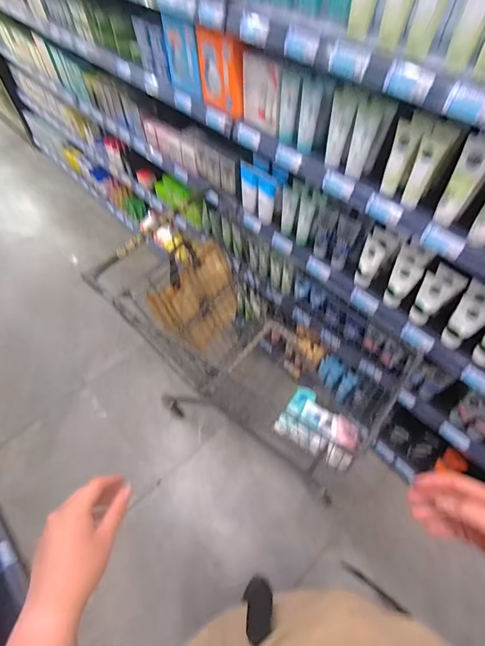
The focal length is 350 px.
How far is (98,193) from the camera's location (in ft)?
7.536

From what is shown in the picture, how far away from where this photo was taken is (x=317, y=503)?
131.3cm

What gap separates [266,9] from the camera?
0.777 metres

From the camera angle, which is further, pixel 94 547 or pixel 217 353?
pixel 217 353

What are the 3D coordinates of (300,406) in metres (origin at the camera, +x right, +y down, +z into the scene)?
(0.177, 0.256, 1.079)

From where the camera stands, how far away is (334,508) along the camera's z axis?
4.229 ft

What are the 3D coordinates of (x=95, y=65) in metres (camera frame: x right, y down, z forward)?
(-0.574, -1.003, 1.374)

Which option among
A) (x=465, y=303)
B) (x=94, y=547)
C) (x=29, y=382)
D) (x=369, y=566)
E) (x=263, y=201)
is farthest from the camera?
(x=29, y=382)

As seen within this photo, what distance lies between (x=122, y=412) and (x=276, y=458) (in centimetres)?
74.3

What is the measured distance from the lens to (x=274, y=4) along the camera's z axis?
76.2 centimetres

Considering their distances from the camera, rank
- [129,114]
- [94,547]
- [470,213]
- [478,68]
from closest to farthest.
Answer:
[94,547] → [478,68] → [470,213] → [129,114]

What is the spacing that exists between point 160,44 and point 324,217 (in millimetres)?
717

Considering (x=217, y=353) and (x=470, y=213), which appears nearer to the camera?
(x=470, y=213)

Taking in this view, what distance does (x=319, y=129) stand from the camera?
86.8 centimetres

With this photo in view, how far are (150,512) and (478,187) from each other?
145.7 cm

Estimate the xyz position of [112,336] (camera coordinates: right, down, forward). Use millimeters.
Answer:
(-669, 71, 1817)

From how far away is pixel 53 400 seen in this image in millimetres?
1695

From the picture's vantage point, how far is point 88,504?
0.402 metres

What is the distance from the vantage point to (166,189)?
163.3 cm

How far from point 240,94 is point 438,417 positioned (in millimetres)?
1104

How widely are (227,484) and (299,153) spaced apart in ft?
4.045

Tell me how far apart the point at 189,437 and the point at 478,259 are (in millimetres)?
1248

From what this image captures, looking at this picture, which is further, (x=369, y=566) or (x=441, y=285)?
(x=369, y=566)
